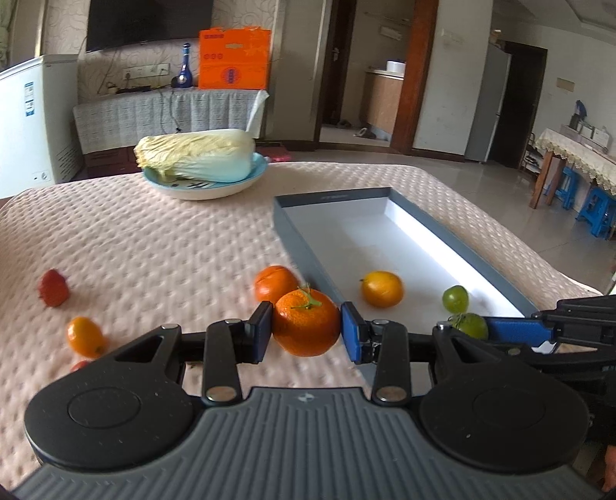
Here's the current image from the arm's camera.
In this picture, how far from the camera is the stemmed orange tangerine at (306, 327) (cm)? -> 13.2 centimetres
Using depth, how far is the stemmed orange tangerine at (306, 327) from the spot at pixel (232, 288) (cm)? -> 14.5 centimetres
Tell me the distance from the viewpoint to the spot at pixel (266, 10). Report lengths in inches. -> 61.4 inches
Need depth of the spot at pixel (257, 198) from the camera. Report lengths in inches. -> 16.4 inches
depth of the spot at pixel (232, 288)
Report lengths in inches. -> 10.2 inches
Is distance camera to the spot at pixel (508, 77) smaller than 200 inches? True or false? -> true
